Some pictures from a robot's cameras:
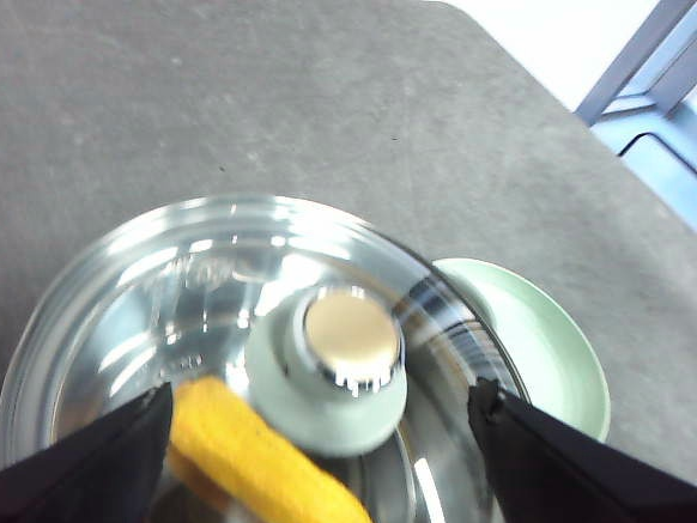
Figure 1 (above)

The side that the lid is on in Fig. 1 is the left.
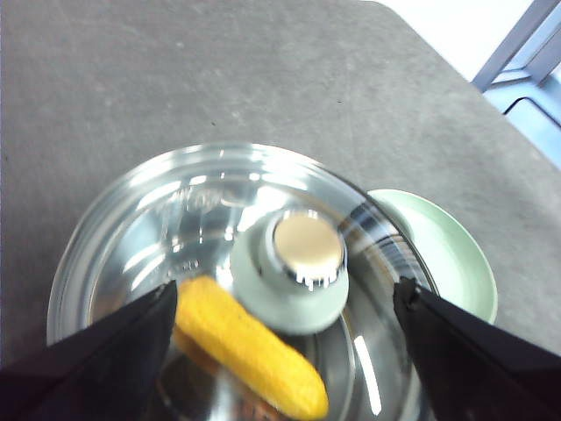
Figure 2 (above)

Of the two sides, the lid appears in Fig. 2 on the left.
